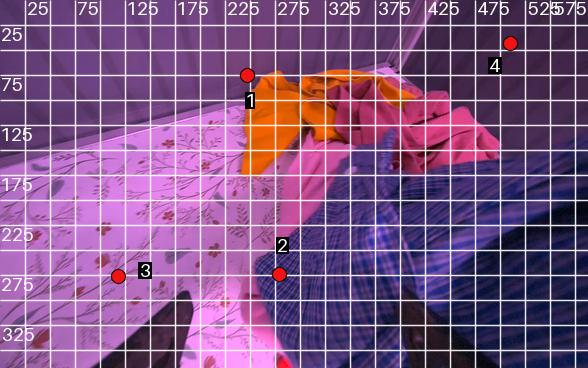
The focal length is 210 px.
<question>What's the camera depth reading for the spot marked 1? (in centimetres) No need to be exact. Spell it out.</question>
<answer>Forty-three centimetres.</answer>
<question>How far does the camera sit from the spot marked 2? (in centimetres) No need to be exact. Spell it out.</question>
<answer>Seventeen centimetres.</answer>
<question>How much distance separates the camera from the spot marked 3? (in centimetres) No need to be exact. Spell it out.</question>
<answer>Twenty-four centimetres.</answer>
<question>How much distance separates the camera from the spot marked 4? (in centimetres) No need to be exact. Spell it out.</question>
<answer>Forty-five centimetres.</answer>
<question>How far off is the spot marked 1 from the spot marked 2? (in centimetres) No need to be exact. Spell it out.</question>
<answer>Forty centimetres.</answer>
